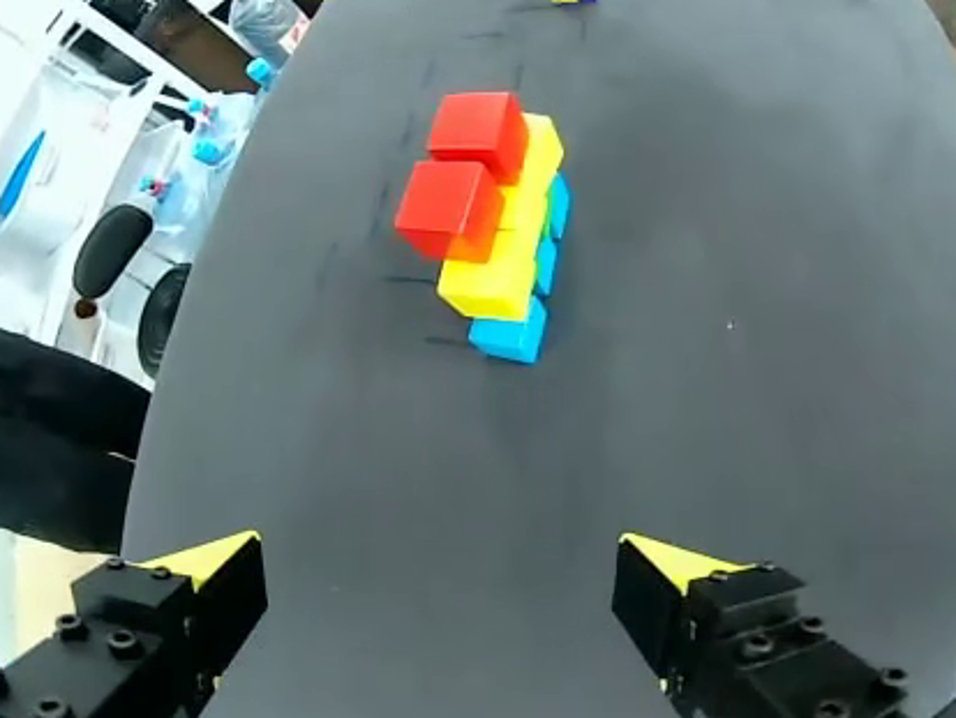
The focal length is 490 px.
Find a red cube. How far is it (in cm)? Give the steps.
Pixel: (446, 215)
Edges: (398, 207), (500, 213)
Size in the image = sqrt((500 - 398)^2 + (213 - 207)^2) = 102 px
Real size: about 3.9 cm
Depth = focal length * real size / size in the image = 490 * 3.9 / 102 = 18.7 cm
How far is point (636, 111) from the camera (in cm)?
27.2
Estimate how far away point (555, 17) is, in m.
0.32
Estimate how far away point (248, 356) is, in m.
0.37
